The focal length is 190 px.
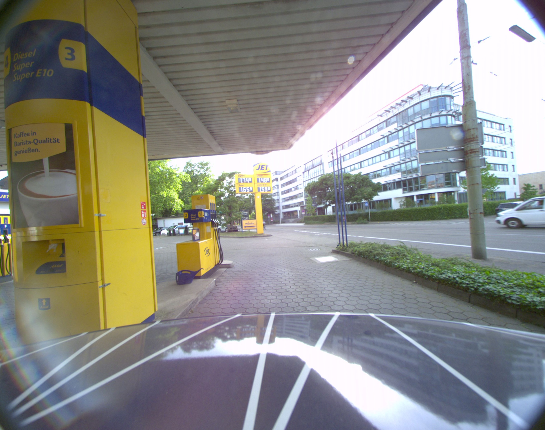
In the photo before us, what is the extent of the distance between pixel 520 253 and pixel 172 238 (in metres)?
27.8

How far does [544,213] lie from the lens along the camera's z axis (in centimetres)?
1147

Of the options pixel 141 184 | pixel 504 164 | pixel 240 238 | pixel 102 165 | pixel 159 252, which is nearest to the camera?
pixel 102 165

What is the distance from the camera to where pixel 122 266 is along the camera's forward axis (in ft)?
7.48

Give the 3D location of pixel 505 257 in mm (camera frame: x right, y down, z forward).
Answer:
(8319, 1443, 6874)

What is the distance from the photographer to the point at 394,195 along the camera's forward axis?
36932 mm

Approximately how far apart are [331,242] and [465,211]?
2220cm

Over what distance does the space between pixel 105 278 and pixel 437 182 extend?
134 feet

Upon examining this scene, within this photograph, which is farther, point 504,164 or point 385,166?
point 504,164

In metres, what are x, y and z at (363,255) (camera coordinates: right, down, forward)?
(3.00, 1.27, 6.36)

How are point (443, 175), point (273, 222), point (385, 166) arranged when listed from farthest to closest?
point (273, 222) → point (385, 166) → point (443, 175)

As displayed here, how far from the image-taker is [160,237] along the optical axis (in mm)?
27423

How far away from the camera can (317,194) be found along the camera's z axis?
4055 centimetres

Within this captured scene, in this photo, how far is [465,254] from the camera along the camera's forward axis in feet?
24.9

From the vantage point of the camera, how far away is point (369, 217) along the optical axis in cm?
3283

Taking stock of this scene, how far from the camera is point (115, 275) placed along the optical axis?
217cm

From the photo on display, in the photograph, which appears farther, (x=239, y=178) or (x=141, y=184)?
(x=239, y=178)

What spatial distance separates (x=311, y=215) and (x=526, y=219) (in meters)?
39.0

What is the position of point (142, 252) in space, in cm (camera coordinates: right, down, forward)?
(-179, 48, 263)

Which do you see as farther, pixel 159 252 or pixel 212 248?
pixel 159 252

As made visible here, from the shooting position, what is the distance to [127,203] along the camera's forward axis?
2437mm

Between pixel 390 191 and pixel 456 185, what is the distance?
9322mm

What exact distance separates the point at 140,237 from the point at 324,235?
55.9 feet
